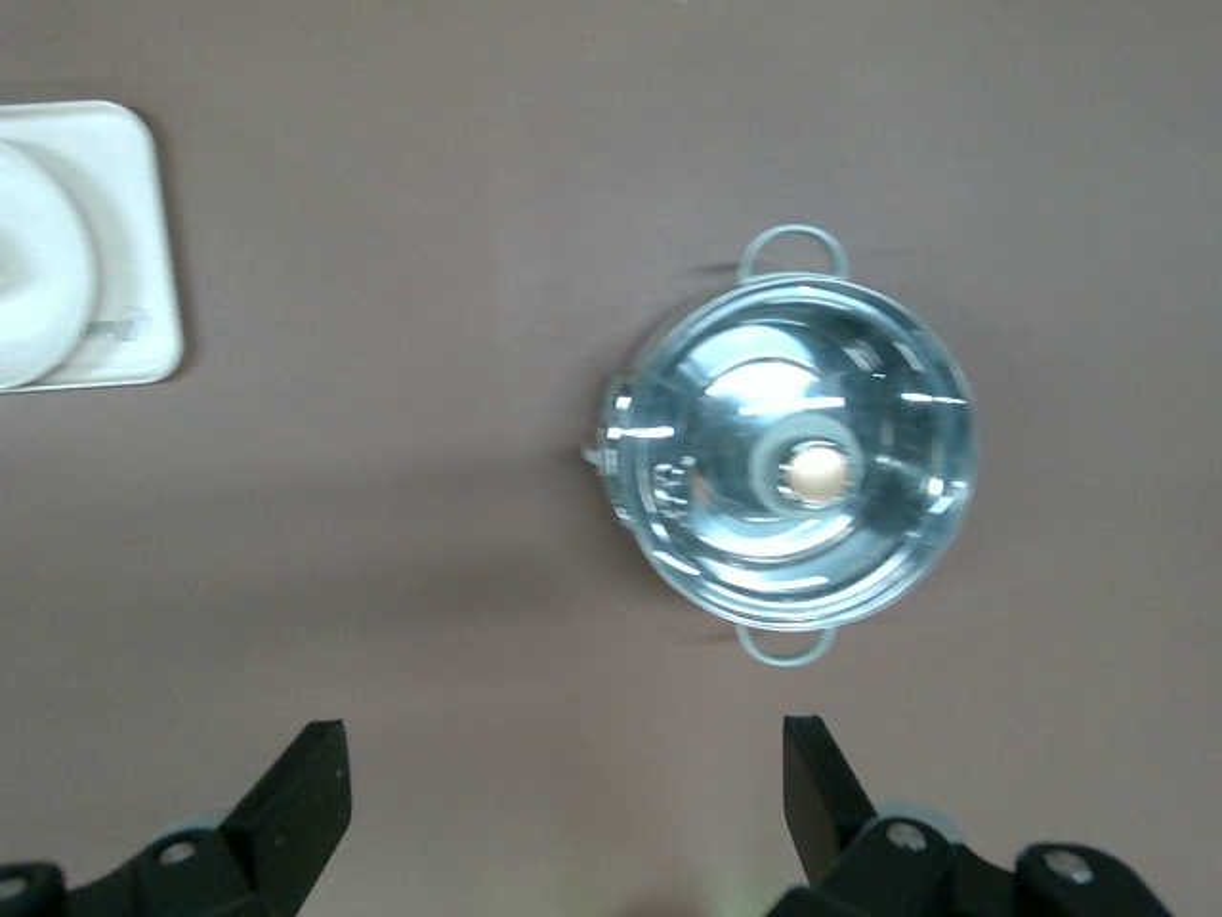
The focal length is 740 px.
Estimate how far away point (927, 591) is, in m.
0.651
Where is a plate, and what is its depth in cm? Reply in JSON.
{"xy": [48, 266], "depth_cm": 59.6}
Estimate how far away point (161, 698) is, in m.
0.658
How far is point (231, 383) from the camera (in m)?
0.618
